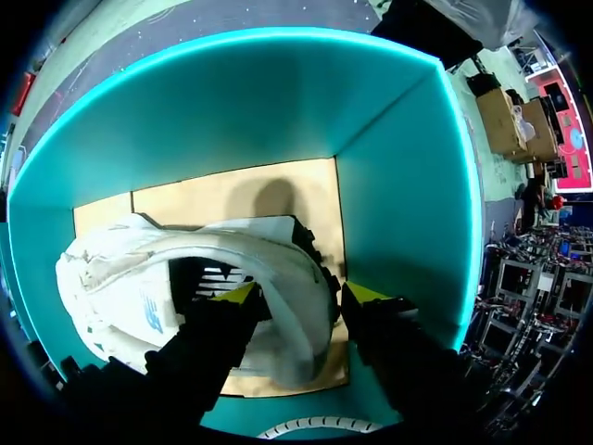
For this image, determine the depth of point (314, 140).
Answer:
Roughly 12.4 cm
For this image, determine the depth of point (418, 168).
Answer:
Roughly 7.3 cm
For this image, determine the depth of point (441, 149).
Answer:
Roughly 5.6 cm
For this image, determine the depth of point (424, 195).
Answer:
Roughly 7.1 cm
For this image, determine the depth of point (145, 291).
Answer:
Roughly 7.6 cm
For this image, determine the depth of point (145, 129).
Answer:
Roughly 6.1 cm
